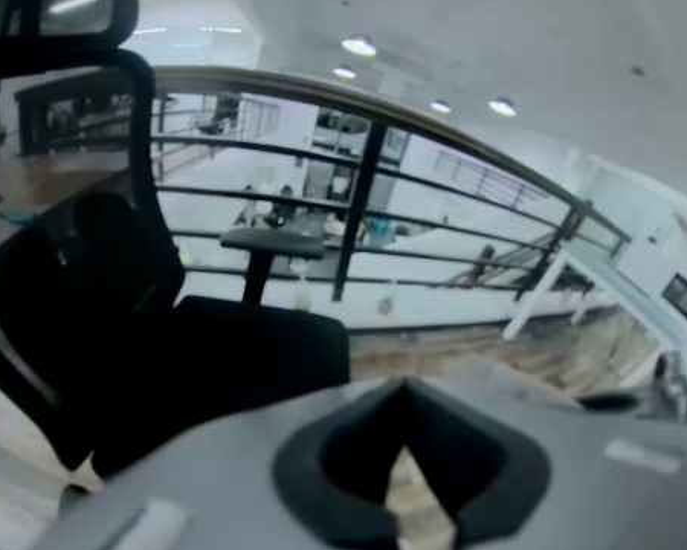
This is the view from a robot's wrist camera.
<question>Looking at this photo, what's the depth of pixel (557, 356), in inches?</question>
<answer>~46.9 in</answer>
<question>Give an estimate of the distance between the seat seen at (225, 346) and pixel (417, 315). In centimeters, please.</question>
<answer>~98.7 cm</answer>
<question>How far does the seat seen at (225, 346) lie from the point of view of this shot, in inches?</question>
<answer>~19.6 in</answer>
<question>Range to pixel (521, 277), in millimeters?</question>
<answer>~1373 mm</answer>
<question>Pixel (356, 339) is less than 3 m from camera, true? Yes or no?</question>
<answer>yes</answer>
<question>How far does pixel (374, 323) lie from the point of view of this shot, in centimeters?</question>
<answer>~113.9 cm</answer>
